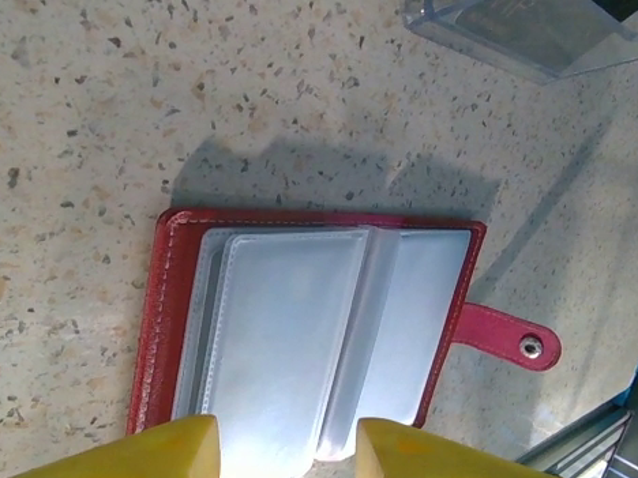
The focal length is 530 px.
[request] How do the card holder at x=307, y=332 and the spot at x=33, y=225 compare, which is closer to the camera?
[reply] The spot at x=33, y=225.
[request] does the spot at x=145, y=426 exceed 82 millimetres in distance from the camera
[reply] Yes.
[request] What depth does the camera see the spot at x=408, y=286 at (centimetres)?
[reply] Approximately 20.3 centimetres.
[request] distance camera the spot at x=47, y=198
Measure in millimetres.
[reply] Approximately 110 millimetres.
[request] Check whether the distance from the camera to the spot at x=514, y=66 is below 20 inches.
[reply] Yes.
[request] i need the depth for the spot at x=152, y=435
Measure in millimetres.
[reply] Approximately 78 millimetres.
